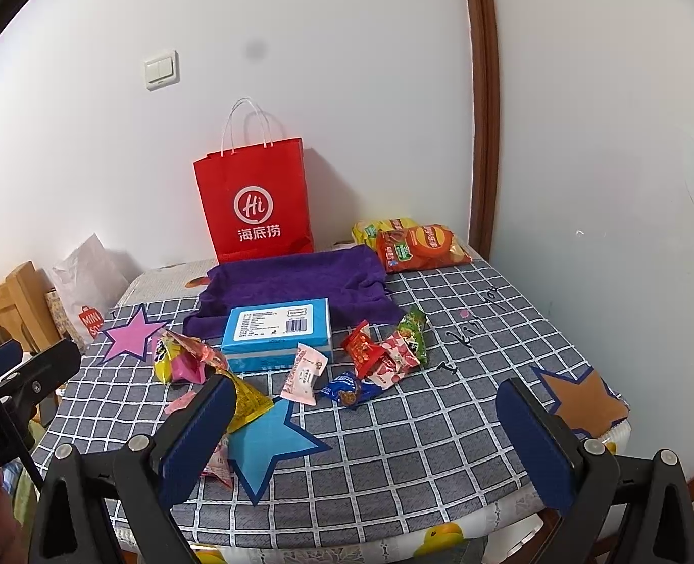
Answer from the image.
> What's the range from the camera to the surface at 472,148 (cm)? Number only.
75.0
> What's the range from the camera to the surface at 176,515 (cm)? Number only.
23.2
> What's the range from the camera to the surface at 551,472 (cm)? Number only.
5.9
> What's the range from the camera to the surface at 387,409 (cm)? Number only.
35.6
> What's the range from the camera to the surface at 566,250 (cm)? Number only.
53.3
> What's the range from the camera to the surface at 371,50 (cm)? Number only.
58.8
